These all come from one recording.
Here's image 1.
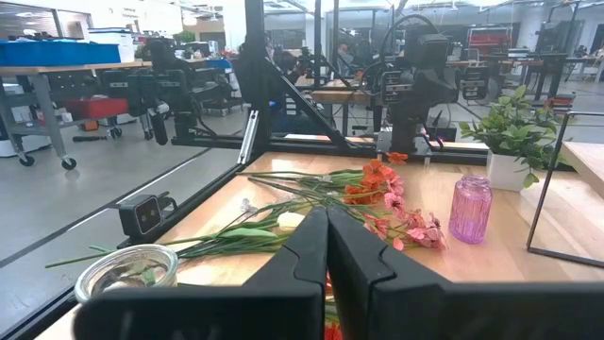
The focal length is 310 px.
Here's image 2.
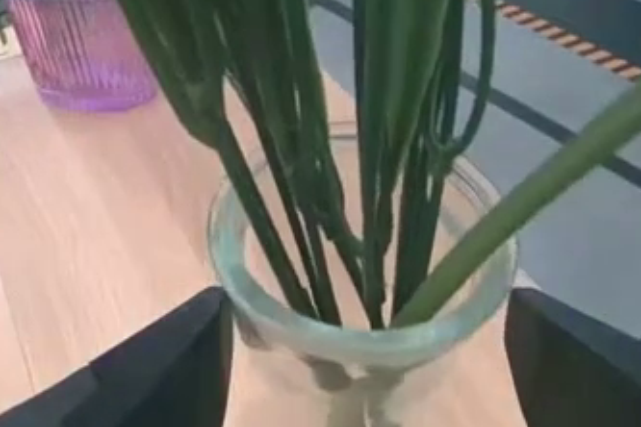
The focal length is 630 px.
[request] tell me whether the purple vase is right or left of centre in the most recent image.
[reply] left
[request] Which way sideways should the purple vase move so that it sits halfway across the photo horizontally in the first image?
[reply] left
